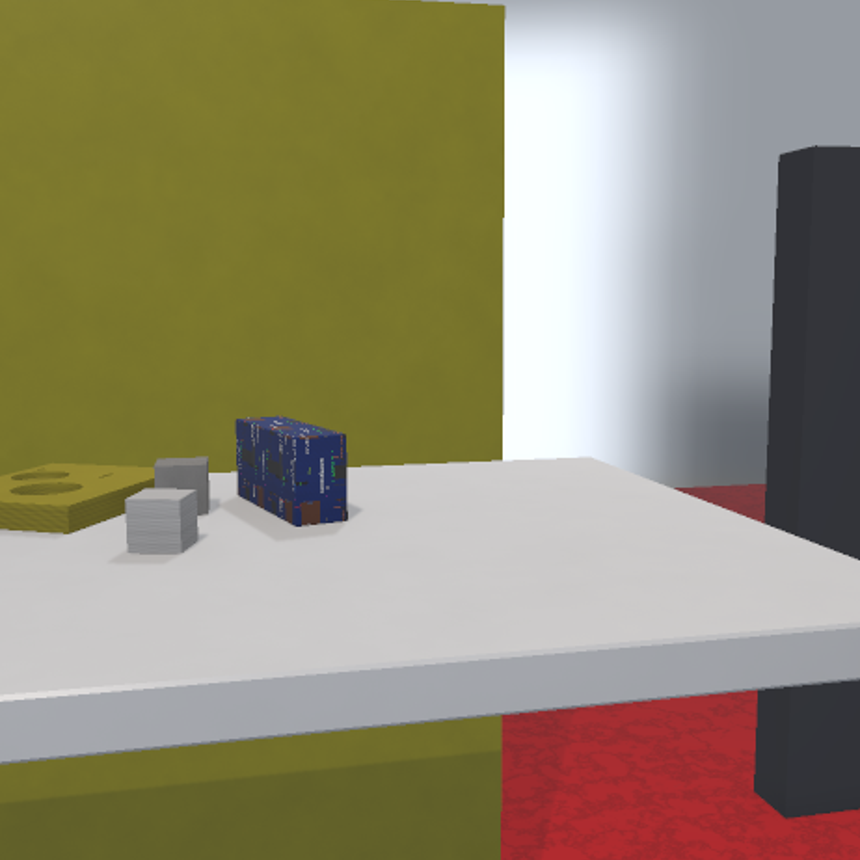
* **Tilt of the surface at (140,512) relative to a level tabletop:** 90°
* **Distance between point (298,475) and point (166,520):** 4.3 inches
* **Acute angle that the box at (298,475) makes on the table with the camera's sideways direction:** 62°
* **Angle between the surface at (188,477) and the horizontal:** 90°
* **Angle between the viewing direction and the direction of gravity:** 83°
